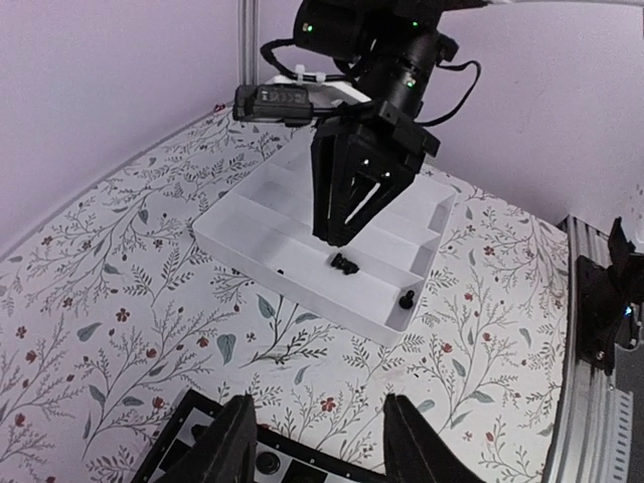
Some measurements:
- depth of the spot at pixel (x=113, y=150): 500 mm
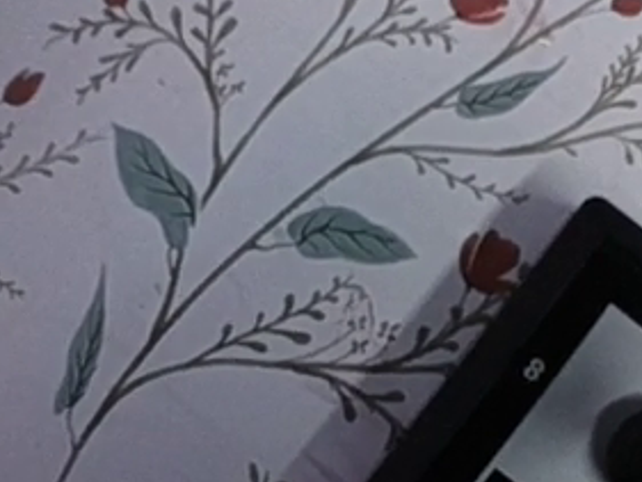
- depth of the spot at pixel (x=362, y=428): 137 mm
